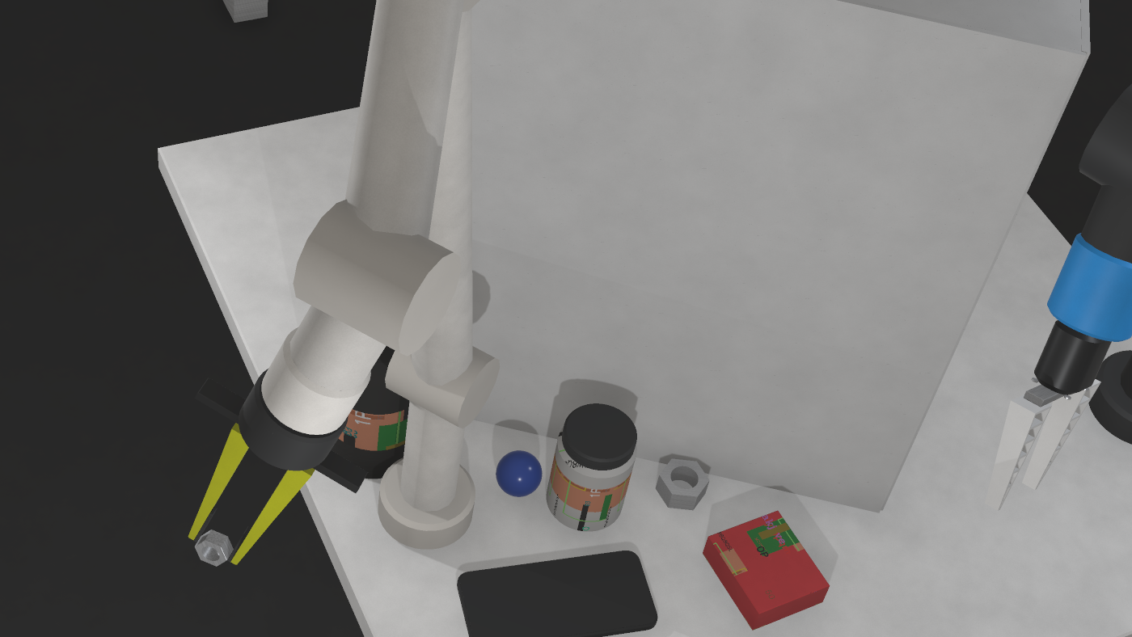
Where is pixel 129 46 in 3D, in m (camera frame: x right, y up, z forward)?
(-0.723, 0.451, 2.962)

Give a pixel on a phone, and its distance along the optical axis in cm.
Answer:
(559, 598), 146.6 cm

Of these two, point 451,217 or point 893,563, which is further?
point 893,563

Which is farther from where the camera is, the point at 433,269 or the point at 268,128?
the point at 268,128

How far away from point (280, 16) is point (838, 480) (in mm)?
1798

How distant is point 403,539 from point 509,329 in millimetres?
196

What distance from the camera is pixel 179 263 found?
8.728ft

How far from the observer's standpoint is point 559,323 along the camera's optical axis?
1476 millimetres

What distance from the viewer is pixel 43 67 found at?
2901mm

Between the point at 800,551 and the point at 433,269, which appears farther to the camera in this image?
the point at 800,551

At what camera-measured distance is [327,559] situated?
7.710ft

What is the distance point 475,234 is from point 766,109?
0.272 metres

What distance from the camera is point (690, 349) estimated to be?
1470mm

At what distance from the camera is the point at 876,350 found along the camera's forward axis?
143.0 centimetres

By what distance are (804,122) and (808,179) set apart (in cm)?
5.5

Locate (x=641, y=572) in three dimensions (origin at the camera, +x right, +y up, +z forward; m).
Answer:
(0.063, -0.213, 1.494)

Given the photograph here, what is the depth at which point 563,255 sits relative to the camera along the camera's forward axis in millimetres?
1417

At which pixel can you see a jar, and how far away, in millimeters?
(592, 467), 1455 millimeters

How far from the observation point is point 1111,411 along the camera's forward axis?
1.661 meters
